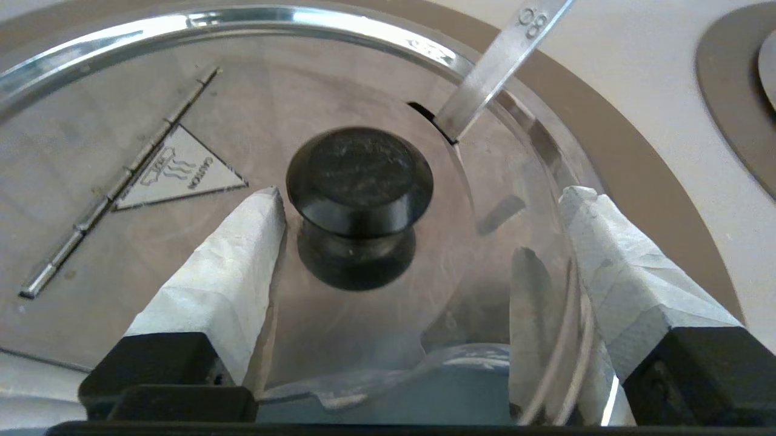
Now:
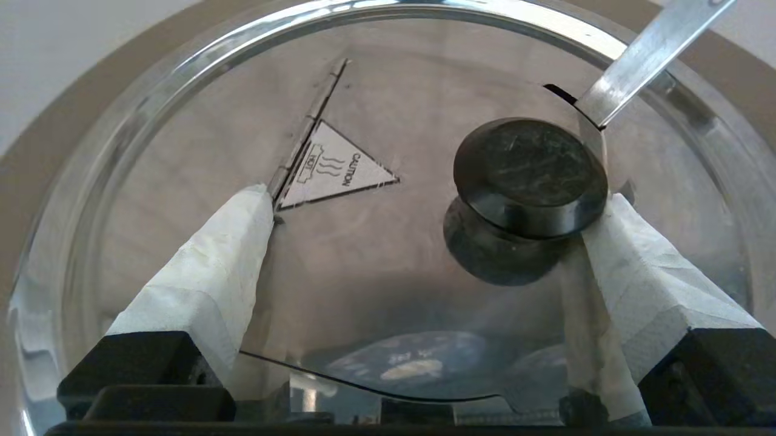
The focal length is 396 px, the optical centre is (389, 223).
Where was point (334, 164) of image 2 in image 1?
[183, 167]
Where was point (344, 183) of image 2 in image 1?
[190, 186]
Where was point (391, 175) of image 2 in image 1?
[241, 180]
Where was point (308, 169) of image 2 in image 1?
[155, 171]
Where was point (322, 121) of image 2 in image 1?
[180, 125]
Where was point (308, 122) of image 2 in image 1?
[164, 125]
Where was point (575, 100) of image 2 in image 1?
[433, 117]
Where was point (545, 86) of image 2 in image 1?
[409, 103]
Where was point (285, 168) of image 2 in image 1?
[128, 170]
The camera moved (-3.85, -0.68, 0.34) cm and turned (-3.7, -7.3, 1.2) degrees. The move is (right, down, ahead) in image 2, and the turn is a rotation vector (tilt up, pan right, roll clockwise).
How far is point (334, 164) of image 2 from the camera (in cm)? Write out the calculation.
Same point in image 1: (183, 167)
Lens distortion: small
With the camera's turn undone = (183, 167) rotated by (3.7, 7.3, -1.2) degrees = (240, 148)
Disparity in x = 240 − 334 = -94 px
Pixels from centre = 240 − 389 = -149 px
Depth = (focal length × move right − pixels from centre × move ahead) / disparity = (396 × (-3.85) − (-149) × 0.34) / (-94) = (-1524.6 − (-50.66)) / (-94) = -1473.94 / (-94) = 15.7 cm
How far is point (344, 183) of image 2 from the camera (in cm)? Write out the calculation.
Same point in image 1: (190, 186)
Lens distortion: small
With the camera's turn undone = (190, 186) rotated by (3.7, 7.3, -1.2) degrees = (248, 166)
Disparity in x = 248 − 344 = -96 px
Pixels from centre = 248 − 389 = -141 px
Depth = (focal length × move right − pixels from centre × move ahead) / disparity = (396 × (-3.85) − (-141) × 0.34) / (-96) = (-1524.6 − (-47.94)) / (-96) = -1476.66 / (-96) = 15.4 cm
